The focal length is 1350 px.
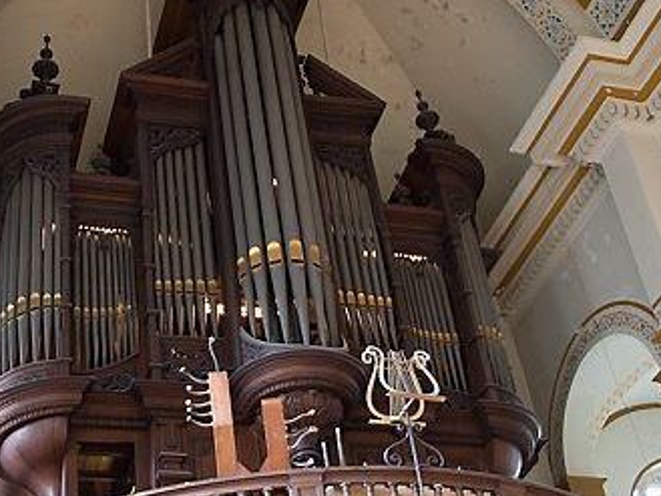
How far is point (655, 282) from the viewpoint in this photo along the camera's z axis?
30.7ft

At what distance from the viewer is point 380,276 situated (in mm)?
9264

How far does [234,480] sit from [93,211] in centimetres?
318

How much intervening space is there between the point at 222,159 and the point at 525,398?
3.44 meters

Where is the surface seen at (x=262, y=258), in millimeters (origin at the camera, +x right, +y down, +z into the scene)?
(-437, 64, 8653)

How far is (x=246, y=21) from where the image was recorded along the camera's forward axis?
1028 cm

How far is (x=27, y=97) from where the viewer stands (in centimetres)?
964

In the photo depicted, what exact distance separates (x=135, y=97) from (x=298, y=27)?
2.29m

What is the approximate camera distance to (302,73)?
10.8 m

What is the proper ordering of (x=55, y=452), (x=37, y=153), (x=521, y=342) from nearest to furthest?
(x=55, y=452), (x=37, y=153), (x=521, y=342)

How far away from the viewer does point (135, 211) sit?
9.34m

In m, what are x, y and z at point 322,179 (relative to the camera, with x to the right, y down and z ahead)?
(-0.06, -0.49, 9.79)

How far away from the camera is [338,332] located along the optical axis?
331 inches

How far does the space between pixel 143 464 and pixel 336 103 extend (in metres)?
3.49

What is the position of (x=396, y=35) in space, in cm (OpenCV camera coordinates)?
(59, -189, 1208)

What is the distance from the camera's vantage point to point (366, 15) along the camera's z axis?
39.7ft

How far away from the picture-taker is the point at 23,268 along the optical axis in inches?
341

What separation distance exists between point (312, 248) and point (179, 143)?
1.61 meters

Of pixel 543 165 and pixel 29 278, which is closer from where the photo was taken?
pixel 29 278

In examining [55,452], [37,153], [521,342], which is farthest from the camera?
[521,342]

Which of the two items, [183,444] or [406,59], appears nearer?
[183,444]

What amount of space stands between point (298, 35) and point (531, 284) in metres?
3.02

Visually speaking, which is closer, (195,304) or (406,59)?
(195,304)
